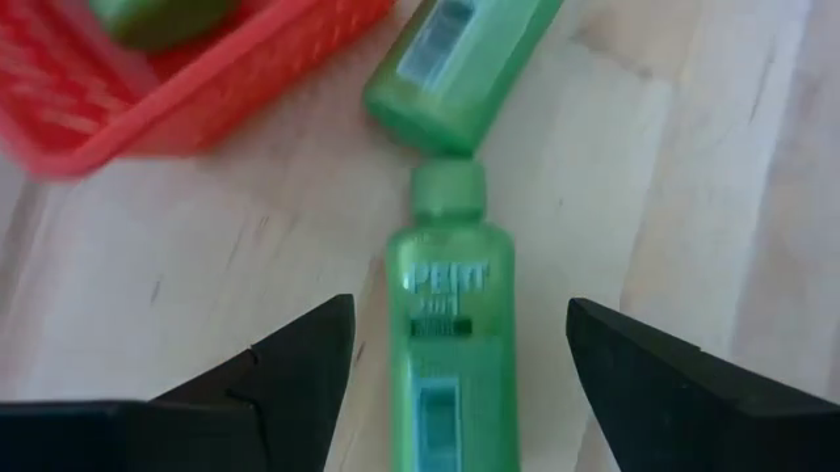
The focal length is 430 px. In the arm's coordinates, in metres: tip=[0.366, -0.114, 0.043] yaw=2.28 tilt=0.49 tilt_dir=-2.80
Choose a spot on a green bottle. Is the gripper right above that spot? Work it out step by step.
Green bottle: at (450, 255)
Where the gripper would land: (450, 311)
Gap right in the image ≈ 0.000 m
Gap up in the image ≈ 0.016 m
Image right, in the arm's axes = (cos(yaw), sin(yaw)) = (cos(2.28), sin(2.28)) = (-0.651, 0.759)
Image up, in the arm's axes = (-sin(yaw), cos(yaw)) = (-0.759, -0.651)
Move = gap right * image right + gap up * image up = 0.000 * (-0.651, 0.759) + 0.016 * (-0.759, -0.651) = (-0.012, -0.010) m
New position = tip + move = (0.366, -0.114) + (-0.012, -0.010) = (0.354, -0.124) m
Distance to move = sqrt((-0.012)^2 + (-0.010)^2) = 0.016 m
Lined up (within 0.02 m)? 0.016 < 0.02, so yes
